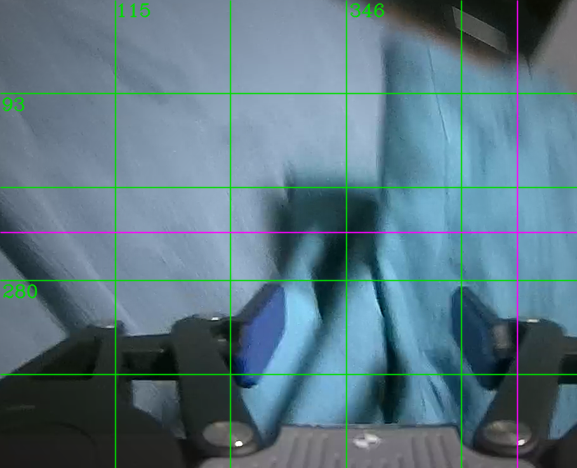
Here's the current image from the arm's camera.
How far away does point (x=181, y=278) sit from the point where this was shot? 11.3 inches
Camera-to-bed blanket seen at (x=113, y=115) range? 13.8 inches
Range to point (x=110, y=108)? 13.9 inches
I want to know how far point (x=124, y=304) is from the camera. 9.6 inches
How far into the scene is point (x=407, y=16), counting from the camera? 64.7 inches
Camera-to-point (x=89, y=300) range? 9.0 inches
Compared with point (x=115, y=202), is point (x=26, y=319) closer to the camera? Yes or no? yes
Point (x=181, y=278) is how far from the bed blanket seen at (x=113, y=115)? 6.0 inches
